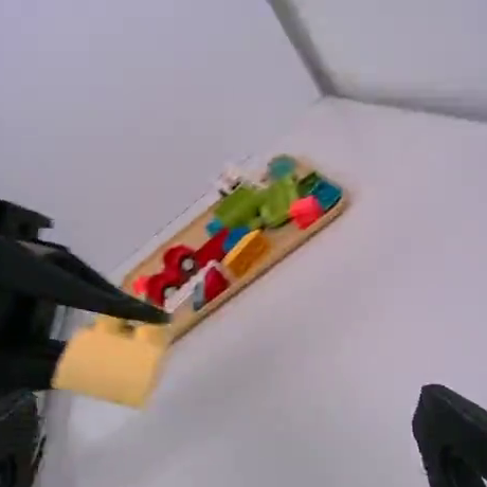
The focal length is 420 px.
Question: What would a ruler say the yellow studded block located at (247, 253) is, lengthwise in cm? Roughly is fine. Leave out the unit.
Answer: 6

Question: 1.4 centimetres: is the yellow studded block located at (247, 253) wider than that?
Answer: yes

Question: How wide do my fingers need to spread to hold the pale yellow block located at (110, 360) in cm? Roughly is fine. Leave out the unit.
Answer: 3

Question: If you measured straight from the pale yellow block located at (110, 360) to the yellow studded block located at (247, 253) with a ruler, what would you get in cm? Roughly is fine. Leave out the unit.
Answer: 39

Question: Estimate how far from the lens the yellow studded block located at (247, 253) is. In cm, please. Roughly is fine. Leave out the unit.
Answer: 53

